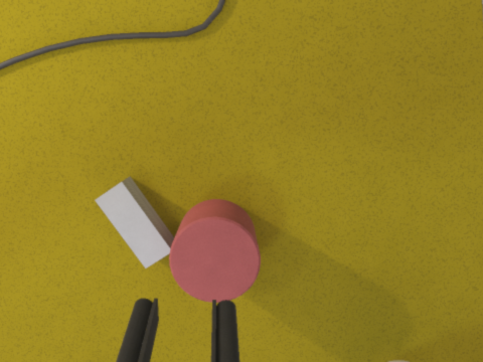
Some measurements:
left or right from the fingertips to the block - left
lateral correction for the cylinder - right
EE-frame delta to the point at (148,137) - left 37 millimetres; up 28 millimetres; forward 143 millimetres
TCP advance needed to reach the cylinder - 85 millimetres
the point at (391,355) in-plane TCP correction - right 145 millimetres; down 134 millimetres
